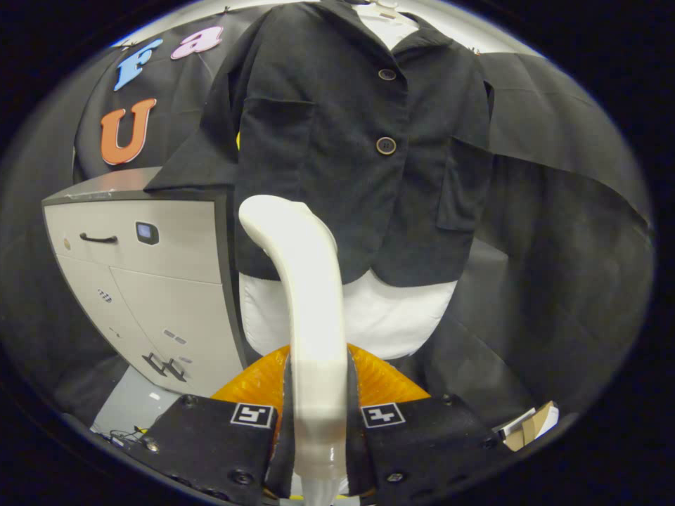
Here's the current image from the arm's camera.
### What is the distance between the camera and the pale cabinet at (x=148, y=281)? Answer in cm. No need to be exact. Spell it out.
twenty-nine centimetres

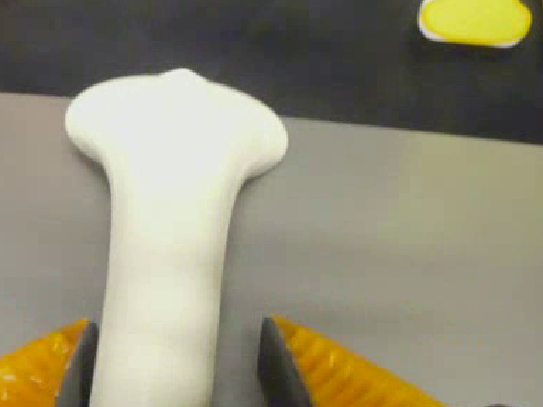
### What is the distance between the camera and the spot at (x=347, y=328)? Answer in cm. No need to be exact. Spell it out.
fourteen centimetres

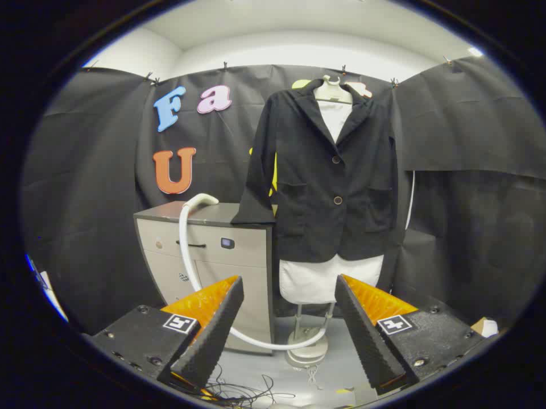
### What is the distance between the camera and the garment steamer at (x=201, y=200)? Answer in cm. No need to be exact. Spell it out.
sixty-eight centimetres

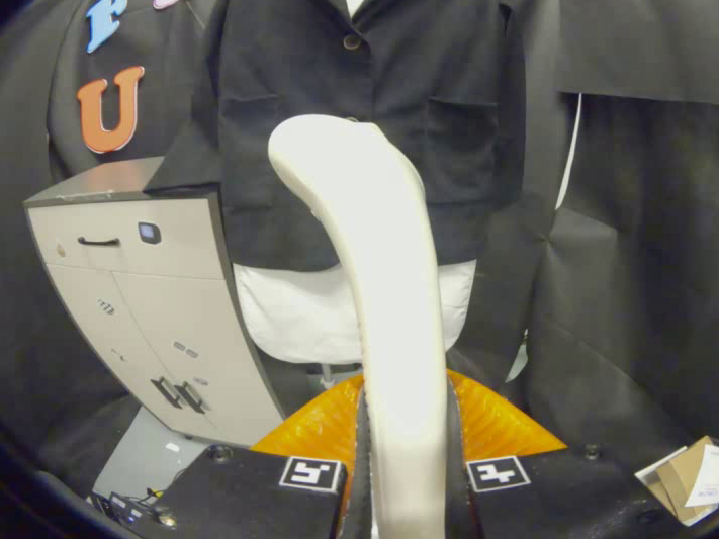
### What is the distance between the camera and the spot at (x=296, y=315)? Answer in cm. No need to be exact. Spell it out.
forty-six centimetres

